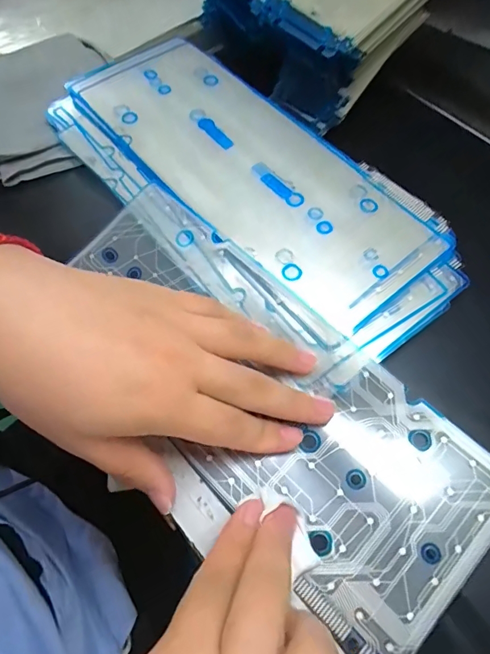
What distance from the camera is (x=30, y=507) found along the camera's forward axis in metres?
0.387

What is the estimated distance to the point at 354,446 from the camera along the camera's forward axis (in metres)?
0.226

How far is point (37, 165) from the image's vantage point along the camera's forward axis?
326mm

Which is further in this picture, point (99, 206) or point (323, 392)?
point (99, 206)

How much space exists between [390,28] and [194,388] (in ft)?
0.919

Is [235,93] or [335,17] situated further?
[235,93]

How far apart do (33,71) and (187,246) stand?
0.735ft

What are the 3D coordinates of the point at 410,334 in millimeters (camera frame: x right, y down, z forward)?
(94, 4, 244)

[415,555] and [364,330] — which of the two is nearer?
[415,555]

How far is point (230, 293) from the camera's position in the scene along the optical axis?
0.863 feet

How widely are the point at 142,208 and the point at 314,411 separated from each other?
175mm

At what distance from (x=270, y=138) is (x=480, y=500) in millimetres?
267

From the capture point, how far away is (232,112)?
0.333m

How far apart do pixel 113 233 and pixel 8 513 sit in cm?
26.4

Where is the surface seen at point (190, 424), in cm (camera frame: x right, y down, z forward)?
(-2.5, 4.5, 19.8)

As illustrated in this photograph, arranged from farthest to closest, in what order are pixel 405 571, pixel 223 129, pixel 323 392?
1. pixel 223 129
2. pixel 323 392
3. pixel 405 571

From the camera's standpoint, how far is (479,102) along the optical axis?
38.1 centimetres

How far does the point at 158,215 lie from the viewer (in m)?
0.284

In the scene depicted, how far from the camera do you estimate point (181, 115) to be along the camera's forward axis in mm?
331

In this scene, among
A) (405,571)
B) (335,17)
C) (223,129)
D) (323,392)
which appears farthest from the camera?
(223,129)

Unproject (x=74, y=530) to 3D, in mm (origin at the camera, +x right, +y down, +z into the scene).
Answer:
(-146, 174, 366)

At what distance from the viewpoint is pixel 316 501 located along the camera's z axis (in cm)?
21.7

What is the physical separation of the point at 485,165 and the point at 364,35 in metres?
0.203
